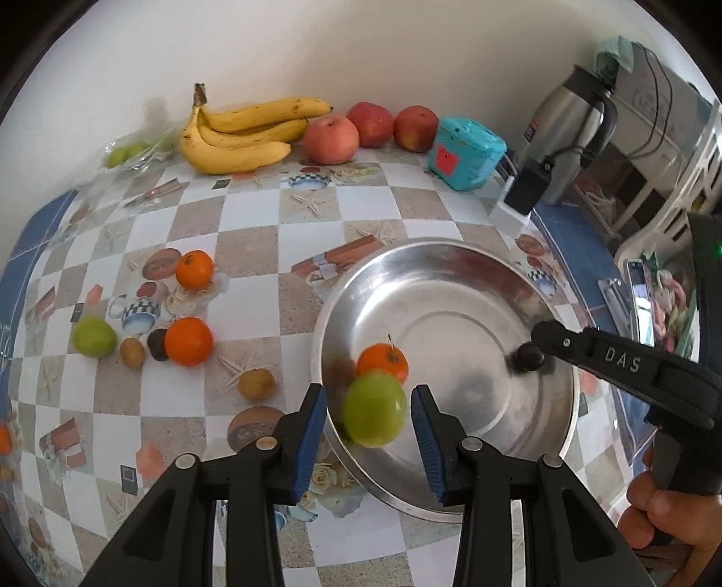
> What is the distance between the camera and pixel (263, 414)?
approx. 18.6 centimetres
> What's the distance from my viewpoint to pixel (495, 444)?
approx. 19.5 centimetres
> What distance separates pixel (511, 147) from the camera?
approx. 46.8 centimetres
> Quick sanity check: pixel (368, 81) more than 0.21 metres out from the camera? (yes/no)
yes
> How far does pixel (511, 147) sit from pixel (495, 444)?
approx. 59.3 centimetres
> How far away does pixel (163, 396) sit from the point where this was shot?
approx. 17.5 centimetres
